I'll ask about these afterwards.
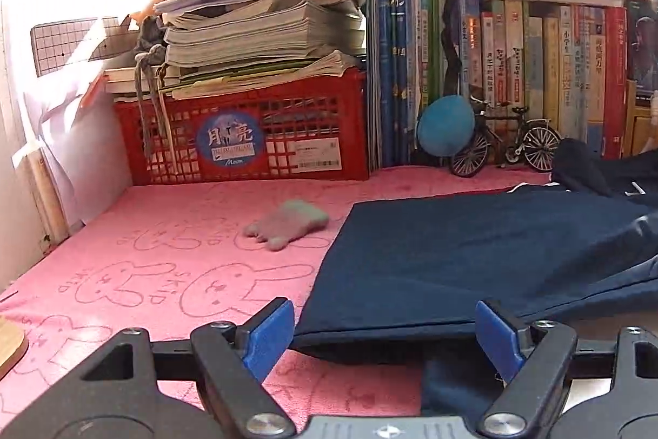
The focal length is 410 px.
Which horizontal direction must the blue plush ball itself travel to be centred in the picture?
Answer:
left
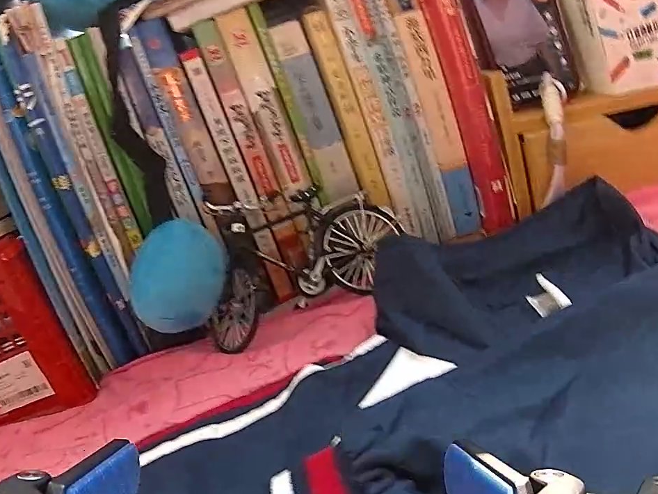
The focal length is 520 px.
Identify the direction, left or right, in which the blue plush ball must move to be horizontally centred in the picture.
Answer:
right
